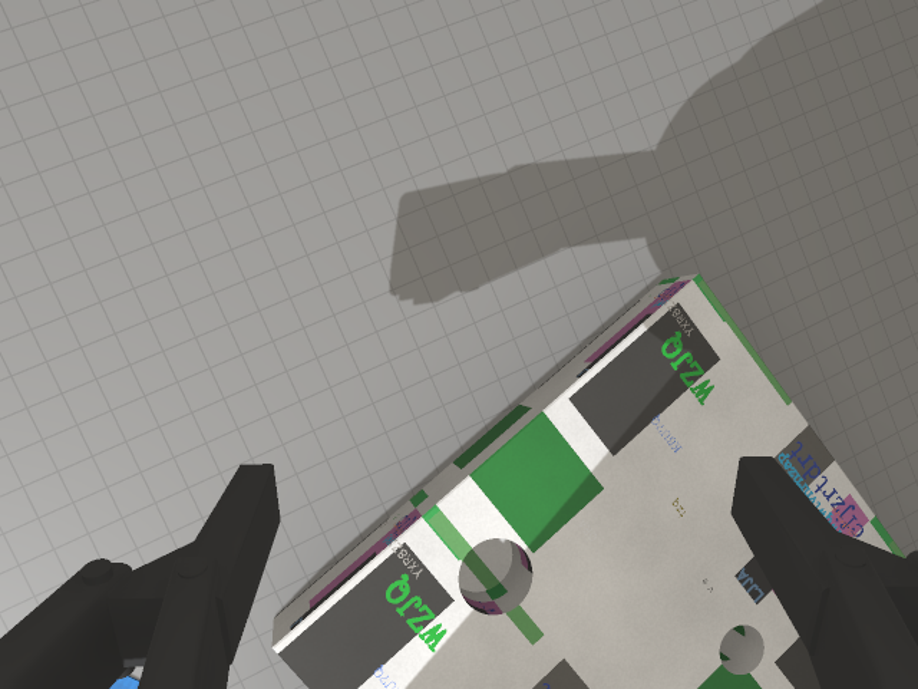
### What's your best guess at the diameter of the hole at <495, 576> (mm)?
22

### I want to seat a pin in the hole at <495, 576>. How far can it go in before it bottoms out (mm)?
20

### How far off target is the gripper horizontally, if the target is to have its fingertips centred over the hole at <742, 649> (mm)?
111

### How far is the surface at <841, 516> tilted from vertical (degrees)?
90

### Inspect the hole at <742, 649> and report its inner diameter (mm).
15

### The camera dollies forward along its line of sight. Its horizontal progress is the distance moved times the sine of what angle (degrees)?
12

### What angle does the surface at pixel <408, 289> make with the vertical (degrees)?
90

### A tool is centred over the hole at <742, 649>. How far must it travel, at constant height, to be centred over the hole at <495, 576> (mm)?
82

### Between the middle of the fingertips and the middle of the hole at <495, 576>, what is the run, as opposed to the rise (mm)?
38

